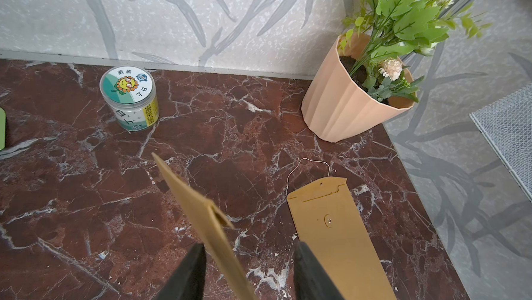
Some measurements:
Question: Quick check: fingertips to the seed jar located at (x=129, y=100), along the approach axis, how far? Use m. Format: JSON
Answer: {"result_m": 0.264}

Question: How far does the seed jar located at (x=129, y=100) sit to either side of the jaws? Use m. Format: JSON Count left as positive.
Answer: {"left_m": 0.199}

